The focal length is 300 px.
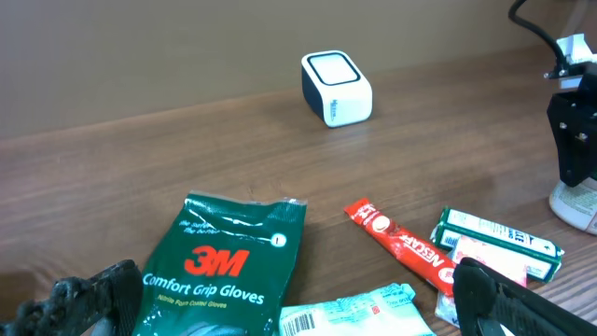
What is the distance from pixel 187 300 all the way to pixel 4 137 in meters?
0.502

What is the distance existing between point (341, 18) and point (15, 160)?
0.603m

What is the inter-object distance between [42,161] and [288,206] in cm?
40.3

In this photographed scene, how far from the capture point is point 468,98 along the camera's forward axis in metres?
0.571

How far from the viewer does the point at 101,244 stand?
0.315 meters

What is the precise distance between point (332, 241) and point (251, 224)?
3.29 inches

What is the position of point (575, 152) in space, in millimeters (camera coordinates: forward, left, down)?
(278, -255, -15)

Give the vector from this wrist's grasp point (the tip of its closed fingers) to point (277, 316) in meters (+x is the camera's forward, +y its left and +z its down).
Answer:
(0.129, 0.016, 0.077)

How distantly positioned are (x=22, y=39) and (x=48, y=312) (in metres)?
0.563

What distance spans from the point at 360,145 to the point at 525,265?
0.832 feet

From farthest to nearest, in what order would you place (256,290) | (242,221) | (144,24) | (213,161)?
(144,24) > (213,161) > (242,221) > (256,290)

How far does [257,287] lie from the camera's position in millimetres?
241

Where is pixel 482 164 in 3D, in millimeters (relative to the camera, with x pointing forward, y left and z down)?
(403, -245, -5)

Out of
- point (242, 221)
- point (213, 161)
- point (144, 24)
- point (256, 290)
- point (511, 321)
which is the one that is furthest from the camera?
point (144, 24)

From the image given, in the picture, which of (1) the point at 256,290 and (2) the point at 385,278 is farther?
(2) the point at 385,278

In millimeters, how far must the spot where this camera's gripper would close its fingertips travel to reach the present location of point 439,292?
194

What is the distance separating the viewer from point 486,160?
16.23 inches

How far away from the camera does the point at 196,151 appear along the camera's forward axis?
45.2 cm

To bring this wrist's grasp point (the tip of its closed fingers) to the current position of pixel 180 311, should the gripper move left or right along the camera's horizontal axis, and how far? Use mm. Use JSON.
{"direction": "left", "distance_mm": 92}

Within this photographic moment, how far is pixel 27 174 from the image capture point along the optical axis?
42.0 centimetres

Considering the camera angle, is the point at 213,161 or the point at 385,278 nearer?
the point at 385,278

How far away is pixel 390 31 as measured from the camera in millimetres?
649

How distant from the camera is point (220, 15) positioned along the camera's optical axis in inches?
20.32

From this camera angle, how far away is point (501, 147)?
43.4 cm

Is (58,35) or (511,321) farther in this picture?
(58,35)

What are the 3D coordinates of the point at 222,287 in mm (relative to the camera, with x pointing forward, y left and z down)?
(244, 62, 95)

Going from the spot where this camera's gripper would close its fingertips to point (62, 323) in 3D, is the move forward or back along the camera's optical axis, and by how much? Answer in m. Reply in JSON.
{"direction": "back", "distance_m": 0.032}
